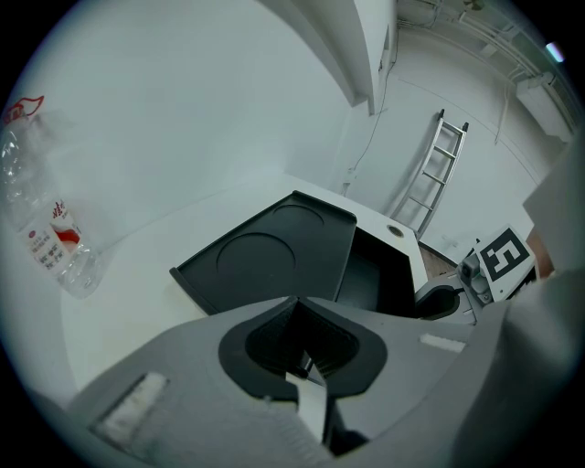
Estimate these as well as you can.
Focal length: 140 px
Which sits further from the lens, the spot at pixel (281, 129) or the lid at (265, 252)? spot at pixel (281, 129)
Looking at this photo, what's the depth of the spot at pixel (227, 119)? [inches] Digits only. 10.2
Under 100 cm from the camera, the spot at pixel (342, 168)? No
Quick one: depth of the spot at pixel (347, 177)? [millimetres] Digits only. 1757
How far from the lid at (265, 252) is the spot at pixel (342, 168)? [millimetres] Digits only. 1696
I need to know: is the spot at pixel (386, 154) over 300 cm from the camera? No
